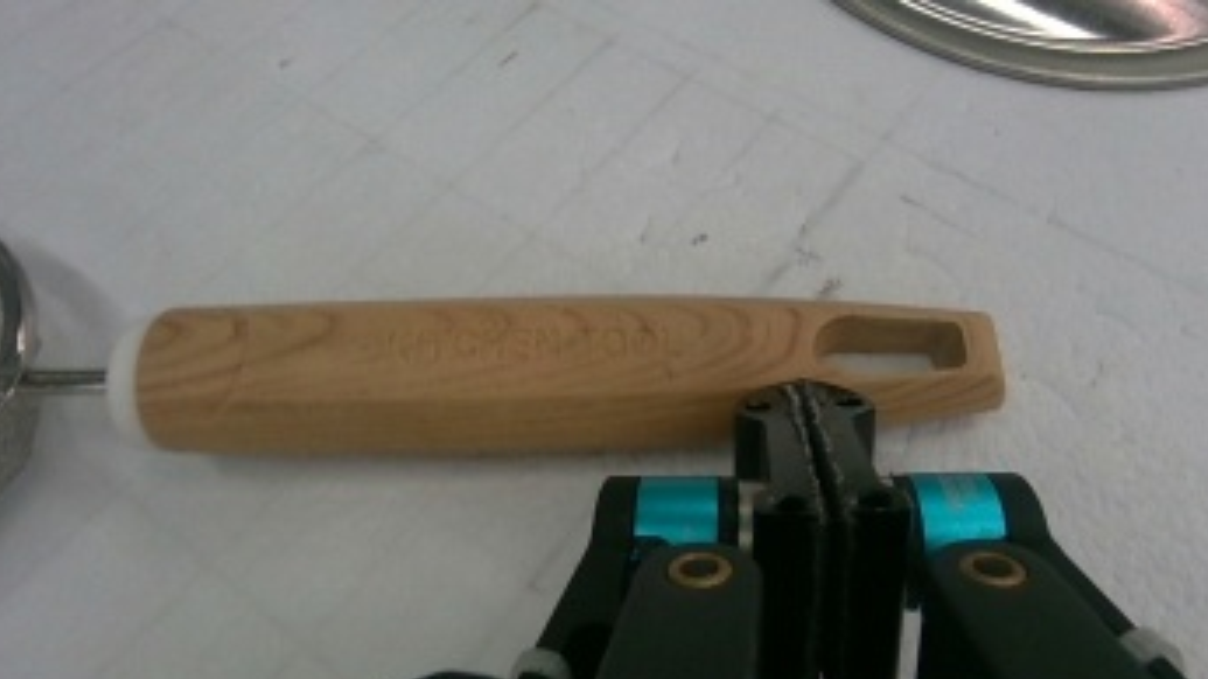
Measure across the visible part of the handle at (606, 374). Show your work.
Actual span ≈ 12.0 cm
Edge pixels: (110, 384), (999, 367)
Apparent span = √((999 − 110)² + (384 − 367)²) = 889 px
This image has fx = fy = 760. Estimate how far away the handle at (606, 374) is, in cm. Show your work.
Depth = focal length × actual span ÷ apparent span = 760 × 12.0 ÷ 889 = 10.3 cm
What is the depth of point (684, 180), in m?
0.134
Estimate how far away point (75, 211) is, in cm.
13.1
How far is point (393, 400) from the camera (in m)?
0.099
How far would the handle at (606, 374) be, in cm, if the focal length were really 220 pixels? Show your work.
Depth = focal length × actual span ÷ apparent span = 220 × 12.0 ÷ 889 = 3.0 cm
